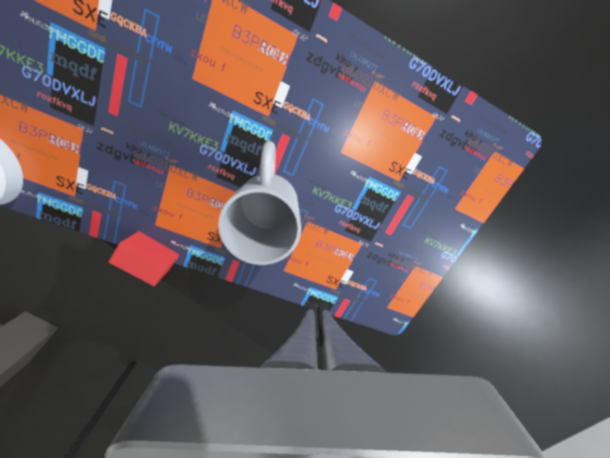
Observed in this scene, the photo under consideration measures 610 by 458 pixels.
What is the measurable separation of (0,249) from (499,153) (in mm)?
2001

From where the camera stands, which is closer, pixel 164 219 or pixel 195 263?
pixel 164 219

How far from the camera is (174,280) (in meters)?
0.317

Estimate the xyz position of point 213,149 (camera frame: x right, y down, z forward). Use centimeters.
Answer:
(-10.3, -8.9, 26.0)

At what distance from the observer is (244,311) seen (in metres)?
0.344

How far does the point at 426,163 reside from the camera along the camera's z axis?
0.282 m

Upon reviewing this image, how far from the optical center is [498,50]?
0.801 feet

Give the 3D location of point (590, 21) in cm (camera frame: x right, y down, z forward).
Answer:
(29.6, -21.5, 24.0)

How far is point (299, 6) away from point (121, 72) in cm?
18.6

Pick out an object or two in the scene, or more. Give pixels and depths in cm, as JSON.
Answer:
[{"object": "block", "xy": [144, 258], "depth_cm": 26.5}, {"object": "mug", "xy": [262, 216], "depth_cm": 28.8}]

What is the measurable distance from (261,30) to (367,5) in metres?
0.105

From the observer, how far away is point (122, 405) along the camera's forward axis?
1.629 metres

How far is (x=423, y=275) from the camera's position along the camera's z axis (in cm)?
34.0

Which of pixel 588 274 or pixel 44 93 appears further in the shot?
pixel 588 274

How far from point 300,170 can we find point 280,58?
0.112 m

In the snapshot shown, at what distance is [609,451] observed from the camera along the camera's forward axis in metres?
0.482

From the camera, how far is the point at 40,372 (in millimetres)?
1477

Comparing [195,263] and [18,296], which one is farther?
[18,296]
